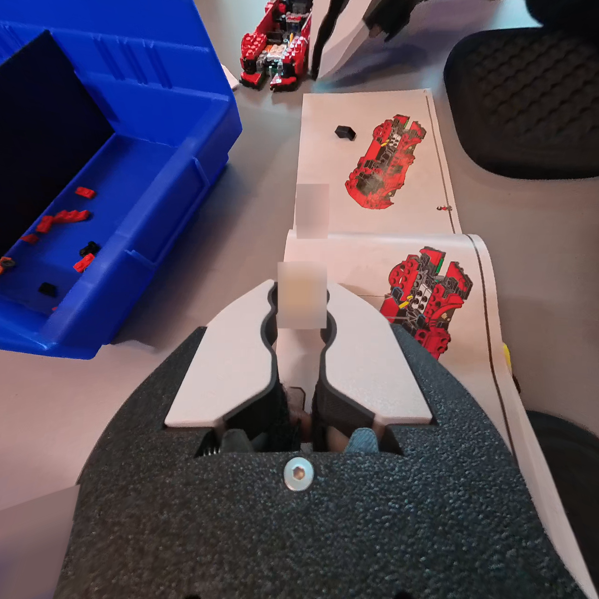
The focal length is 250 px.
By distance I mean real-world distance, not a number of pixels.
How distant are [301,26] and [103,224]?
12.23 inches

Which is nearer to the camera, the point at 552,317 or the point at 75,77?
the point at 552,317

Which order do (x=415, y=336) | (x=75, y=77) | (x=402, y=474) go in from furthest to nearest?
(x=75, y=77)
(x=415, y=336)
(x=402, y=474)

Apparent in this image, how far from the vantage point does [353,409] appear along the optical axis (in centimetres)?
6.7

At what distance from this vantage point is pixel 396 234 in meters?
0.175

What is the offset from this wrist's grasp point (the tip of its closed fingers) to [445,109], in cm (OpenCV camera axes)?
(13.9, -17.3, 9.5)

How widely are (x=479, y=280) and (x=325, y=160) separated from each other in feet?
0.524

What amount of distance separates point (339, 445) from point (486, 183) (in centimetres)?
22.6

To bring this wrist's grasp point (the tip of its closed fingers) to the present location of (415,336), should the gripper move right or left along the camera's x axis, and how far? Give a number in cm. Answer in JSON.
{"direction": "right", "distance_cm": 6.7}

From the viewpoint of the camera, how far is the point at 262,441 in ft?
0.440

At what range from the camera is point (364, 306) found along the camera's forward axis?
104 millimetres

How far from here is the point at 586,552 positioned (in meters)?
0.106

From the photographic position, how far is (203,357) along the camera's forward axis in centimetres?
8.1

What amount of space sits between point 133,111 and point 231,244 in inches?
6.30

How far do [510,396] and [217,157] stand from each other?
239 millimetres

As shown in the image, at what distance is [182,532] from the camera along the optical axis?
0.140 ft

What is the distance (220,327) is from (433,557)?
0.080 m

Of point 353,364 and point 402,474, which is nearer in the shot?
point 402,474

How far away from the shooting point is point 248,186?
222mm

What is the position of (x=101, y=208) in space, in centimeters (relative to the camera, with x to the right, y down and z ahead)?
(-17.4, -8.0, 22.1)

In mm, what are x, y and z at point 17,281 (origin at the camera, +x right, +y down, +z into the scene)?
(-222, -14, 198)

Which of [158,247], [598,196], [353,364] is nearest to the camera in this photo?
[353,364]

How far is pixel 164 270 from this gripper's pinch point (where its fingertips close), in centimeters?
11.8

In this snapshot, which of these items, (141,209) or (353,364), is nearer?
(353,364)

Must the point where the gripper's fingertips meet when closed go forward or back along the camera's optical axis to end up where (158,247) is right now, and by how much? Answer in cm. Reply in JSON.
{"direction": "forward", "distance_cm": 2.1}

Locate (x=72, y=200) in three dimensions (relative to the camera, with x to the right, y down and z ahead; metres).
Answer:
(-0.205, -0.089, 0.227)

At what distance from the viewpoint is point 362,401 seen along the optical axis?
6.7 centimetres
